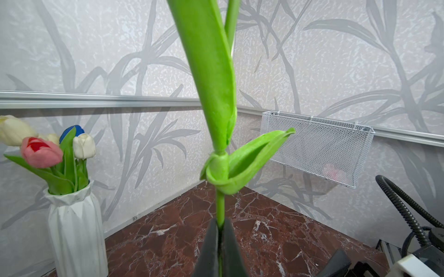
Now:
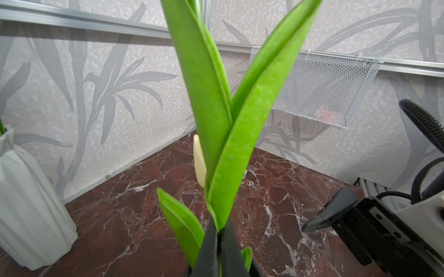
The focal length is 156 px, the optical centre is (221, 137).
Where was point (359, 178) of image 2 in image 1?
[380, 240]
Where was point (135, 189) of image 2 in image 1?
[157, 232]
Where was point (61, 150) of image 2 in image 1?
[107, 192]
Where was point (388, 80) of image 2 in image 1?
[388, 144]
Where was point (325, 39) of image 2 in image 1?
[325, 108]
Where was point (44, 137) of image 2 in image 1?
[98, 182]
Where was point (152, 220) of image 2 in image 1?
[171, 265]
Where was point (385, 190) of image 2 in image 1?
hidden
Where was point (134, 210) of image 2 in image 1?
[155, 254]
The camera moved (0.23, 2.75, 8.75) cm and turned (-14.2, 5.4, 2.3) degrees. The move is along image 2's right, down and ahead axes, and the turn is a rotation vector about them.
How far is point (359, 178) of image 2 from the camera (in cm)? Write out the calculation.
In image 1: (380, 240)
Lens distortion: small, but non-square pixels can throw off triangulation
Depth ≈ 59.4 cm
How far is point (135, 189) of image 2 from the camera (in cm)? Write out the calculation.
In image 1: (157, 232)
Lens distortion: small, but non-square pixels can throw off triangulation
Depth ≈ 45.2 cm
